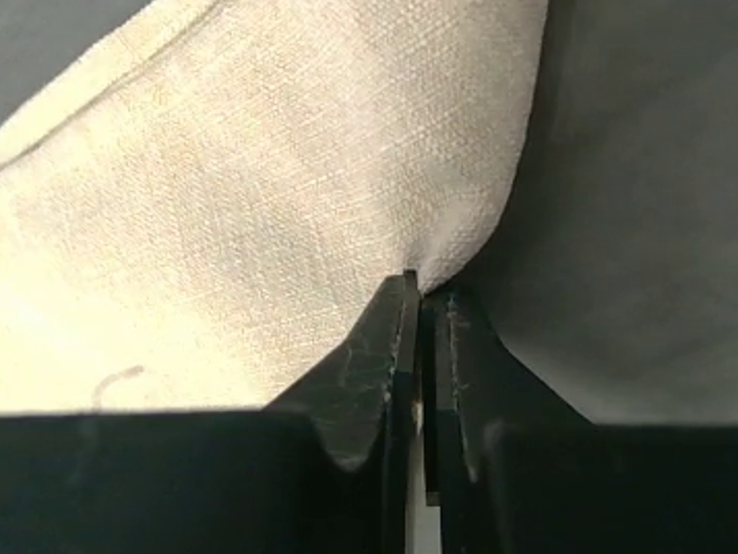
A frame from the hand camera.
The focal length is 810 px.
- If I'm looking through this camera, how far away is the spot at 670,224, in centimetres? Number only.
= 12.2
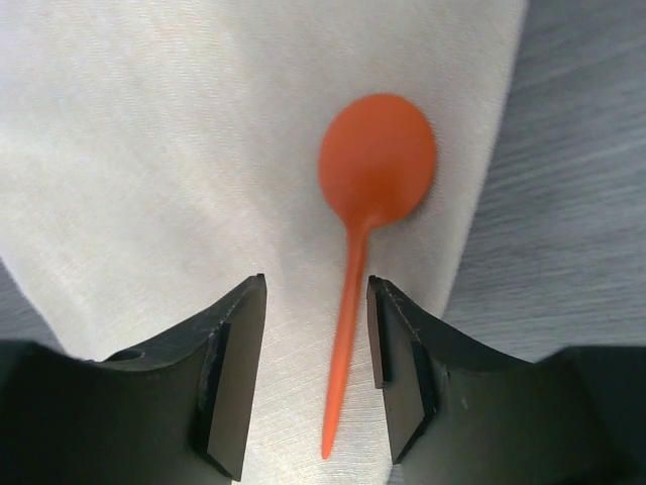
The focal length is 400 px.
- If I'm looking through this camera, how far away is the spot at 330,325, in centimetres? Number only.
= 17.1
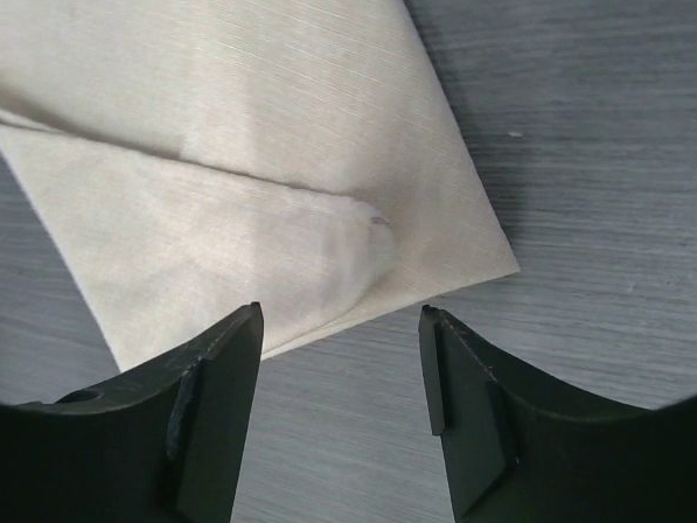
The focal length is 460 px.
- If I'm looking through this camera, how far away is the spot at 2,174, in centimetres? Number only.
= 30.6
